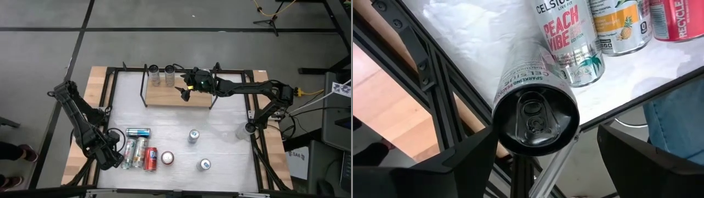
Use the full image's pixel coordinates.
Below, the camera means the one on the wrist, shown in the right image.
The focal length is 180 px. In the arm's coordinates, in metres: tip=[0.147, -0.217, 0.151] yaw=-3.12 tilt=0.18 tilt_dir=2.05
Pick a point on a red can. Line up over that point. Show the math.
Red can: pixel (682, 17)
Spot straight below the gripper: (545, 131)
Offset right in the picture: about 0.156 m
Offset up in the picture: about 0.056 m
Picture right, in the arm's axes = (cos(yaw), sin(yaw)) = (cos(-3.12), sin(-3.12)) = (-1.000, -0.022)
Picture up, in the arm's axes = (-sin(yaw), cos(yaw)) = (0.022, -1.000)
Move = offset right * picture right + offset up * picture up = 0.156 * (-1.000, -0.022) + 0.056 * (0.022, -1.000) = (-0.155, -0.059) m
Target = tip + move = (0.147, -0.217) + (-0.155, -0.059) = (-0.008, -0.276) m
Distance to move = sqrt((-0.155)^2 + (-0.059)^2) = 0.166 m
Lined up already (within 0.02 m)? 0.166 >= 0.02, so no
